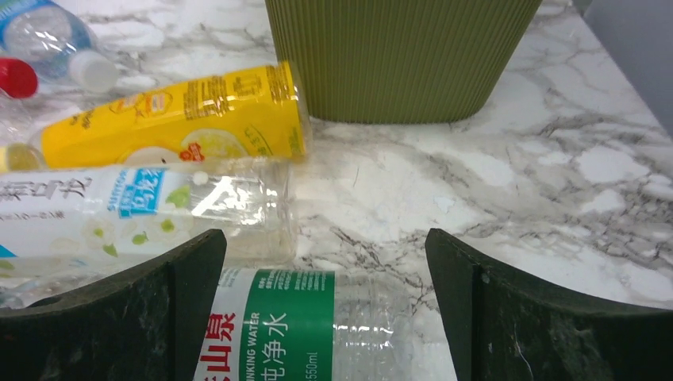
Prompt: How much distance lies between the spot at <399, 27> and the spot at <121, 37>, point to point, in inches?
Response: 12.8

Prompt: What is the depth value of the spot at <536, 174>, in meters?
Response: 0.276

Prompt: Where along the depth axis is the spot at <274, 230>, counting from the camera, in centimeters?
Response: 18.5

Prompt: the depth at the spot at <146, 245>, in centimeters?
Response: 17.8

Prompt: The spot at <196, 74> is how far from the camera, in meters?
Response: 0.338

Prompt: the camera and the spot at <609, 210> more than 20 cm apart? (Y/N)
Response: Y

